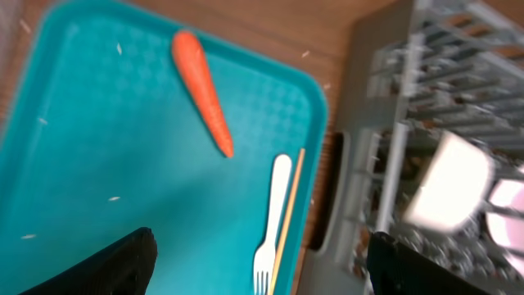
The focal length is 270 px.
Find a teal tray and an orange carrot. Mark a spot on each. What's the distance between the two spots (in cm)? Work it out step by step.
Teal tray: pixel (108, 139), depth ~ 26.1 cm
Orange carrot: pixel (186, 48), depth ~ 25.9 cm
Difference in the image plane ~ 11.8 cm
Depth difference = 26.1 - 25.9 = 0.2 cm
Straight-line distance = sqrt(difference in the image plane**2 + depth difference**2) = sqrt(11.8**2 + 0.2**2) = 11.8 cm
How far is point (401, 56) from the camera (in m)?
0.28
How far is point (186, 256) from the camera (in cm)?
28.4
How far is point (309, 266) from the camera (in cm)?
32.3
